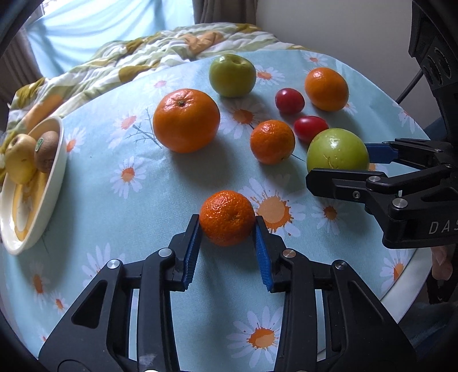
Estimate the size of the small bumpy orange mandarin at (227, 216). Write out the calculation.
Real span ≈ 3.4 cm
Edge pixels: (204, 233), (250, 202)
Span in pixels = √((250 - 204)² + (233 - 202)²) = 55 px
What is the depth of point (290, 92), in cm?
16.6
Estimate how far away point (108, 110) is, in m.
0.192
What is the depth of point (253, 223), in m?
0.108
